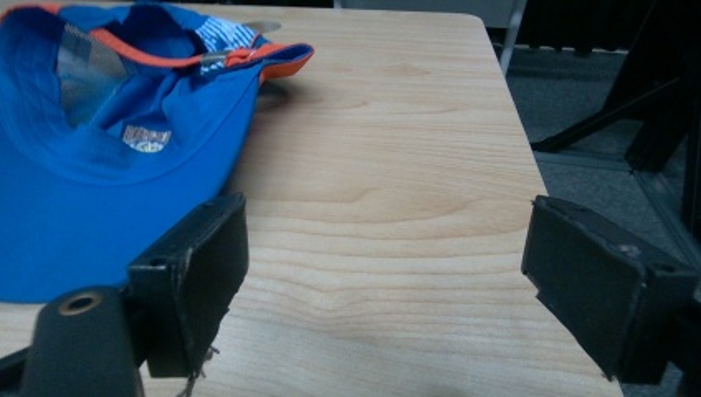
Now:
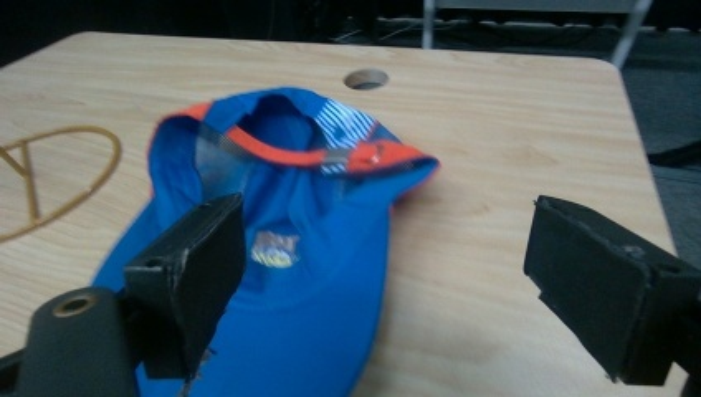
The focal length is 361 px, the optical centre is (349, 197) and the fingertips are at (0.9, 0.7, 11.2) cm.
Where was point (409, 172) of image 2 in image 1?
[284, 59]
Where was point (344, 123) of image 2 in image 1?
[226, 35]
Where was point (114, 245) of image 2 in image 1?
out of view
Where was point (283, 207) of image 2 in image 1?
[158, 107]
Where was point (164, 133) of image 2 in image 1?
[12, 29]
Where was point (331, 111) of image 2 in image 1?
[213, 25]
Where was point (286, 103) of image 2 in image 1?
[165, 18]
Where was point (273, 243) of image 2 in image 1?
[146, 138]
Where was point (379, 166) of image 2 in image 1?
[255, 58]
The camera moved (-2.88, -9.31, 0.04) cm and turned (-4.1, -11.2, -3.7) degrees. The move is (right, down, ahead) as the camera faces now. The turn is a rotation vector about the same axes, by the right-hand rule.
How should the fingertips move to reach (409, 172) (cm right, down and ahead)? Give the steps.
In image 1: (284, 59)
Lens distortion: small
Without the rotation = (284, 59) rotated by (4.1, 11.2, 3.7) degrees = (364, 29)
Disparity in y = 29 - 172 = -143 px
Pixels from centre = 29 - 197 = -168 px
Depth = (focal length · move down - pixels from centre · move ahead) / disparity = (361 · (-9.31) - (-168) · 0.04) / (-143) = (-3360.91 - (-6.72)) / (-143) = -3354.19 / (-143) = 23.5 cm
Right of the camera = (x - centre x) · depth / focal length = (409 - 349) · 23.5 / 361 = 3.9 cm
Down from the camera = (y - centre y) · depth / focal length = (172 - 197) · 23.5 / 361 = -1.6 cm
Offset = (right, down, depth) - fingertips = (3.9, -1.6, 23.5) - (0.9, 0.7, 11.2) = (3.0, -2.3, 12.3) cm
If I closed now, would that point be between the fingertips? no
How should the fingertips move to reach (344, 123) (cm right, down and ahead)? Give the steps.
In image 1: (226, 35)
Lens distortion: small
Without the rotation = (226, 35) rotated by (4.1, 11.2, 3.7) degrees = (309, 5)
Disparity in y = 5 - 123 = -118 px
Pixels from centre = 5 - 197 = -192 px
Depth = (focal length · move down - pixels from centre · move ahead) / disparity = (361 · (-9.31) - (-192) · 0.04) / (-118) = (-3360.91 - (-7.68)) / (-118) = -3353.23 / (-118) = 28.4 cm
Right of the camera = (x - centre x) · depth / focal length = (344 - 349) · 28.4 / 361 = -0.4 cm
Down from the camera = (y - centre y) · depth / focal length = (123 - 197) · 28.4 / 361 = -5.8 cm
Offset = (right, down, depth) - fingertips = (-0.4, -5.8, 28.4) - (0.9, 0.7, 11.2) = (-1.3, -6.5, 17.2) cm
If I closed now, would that point be between the fingertips? no
